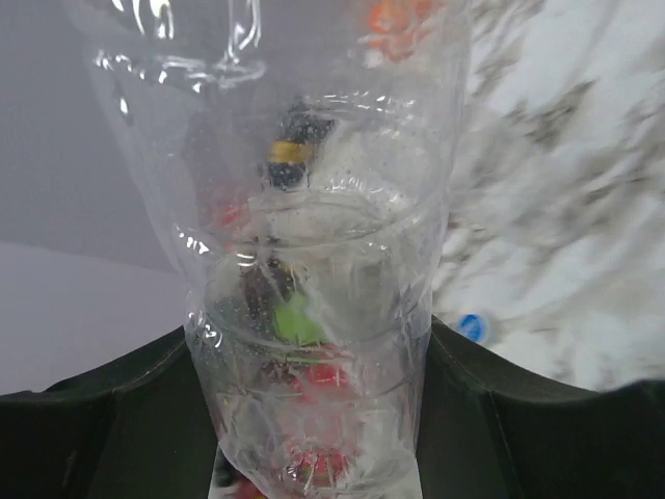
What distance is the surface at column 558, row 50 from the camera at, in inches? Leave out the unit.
13.7

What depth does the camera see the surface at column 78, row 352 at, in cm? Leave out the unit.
53.4

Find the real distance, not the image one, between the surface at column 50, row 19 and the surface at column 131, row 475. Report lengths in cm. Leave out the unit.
55.0

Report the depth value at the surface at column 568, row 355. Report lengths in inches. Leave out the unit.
11.2

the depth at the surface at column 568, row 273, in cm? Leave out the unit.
29.8

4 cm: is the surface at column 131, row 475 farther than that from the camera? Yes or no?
yes

